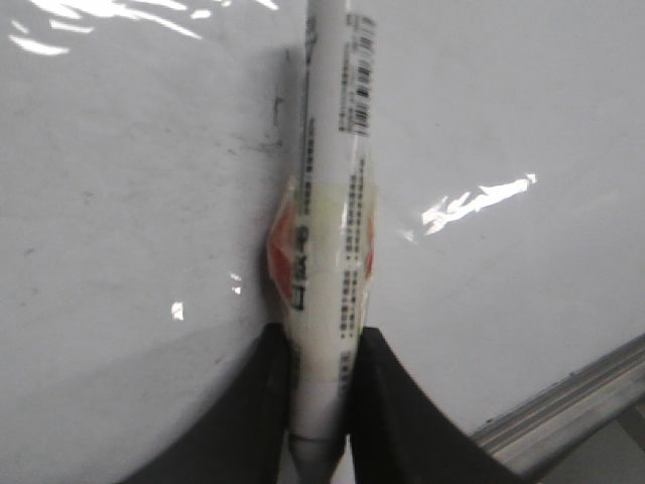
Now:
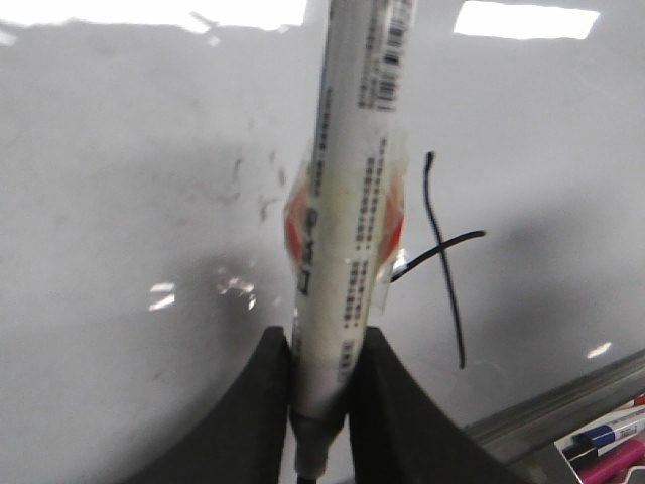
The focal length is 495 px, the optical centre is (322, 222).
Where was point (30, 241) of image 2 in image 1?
[56, 233]
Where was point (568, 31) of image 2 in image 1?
out of view
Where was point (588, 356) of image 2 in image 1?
out of view
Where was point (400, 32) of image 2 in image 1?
moved
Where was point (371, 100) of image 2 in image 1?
moved
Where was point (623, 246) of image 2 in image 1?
out of view
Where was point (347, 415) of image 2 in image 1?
on the gripper
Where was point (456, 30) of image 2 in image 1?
out of view
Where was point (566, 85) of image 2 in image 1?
out of view
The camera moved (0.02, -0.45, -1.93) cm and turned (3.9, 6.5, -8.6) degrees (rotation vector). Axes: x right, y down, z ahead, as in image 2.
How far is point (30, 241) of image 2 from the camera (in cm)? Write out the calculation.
Match in image 1: (56, 233)
Lens distortion: small
Without the rotation = (56, 233) rotated by (-3.9, -6.5, 8.6) degrees = (-23, 221)
Shift in x = -23 - 30 = -53 px
Pixels from centre = -23 - 322 = -345 px
Depth = (focal length · move right - pixels from centre · move ahead) / shift = (495 · 0.02 - (-345) · (-1.93)) / (-53) = (9.9 - 665.85) / (-53) = -655.95 / (-53) = 12.4 cm
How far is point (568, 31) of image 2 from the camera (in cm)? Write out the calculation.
Match in image 1: out of view, so can't triangulate
Estimated depth ≈ 24.3 cm
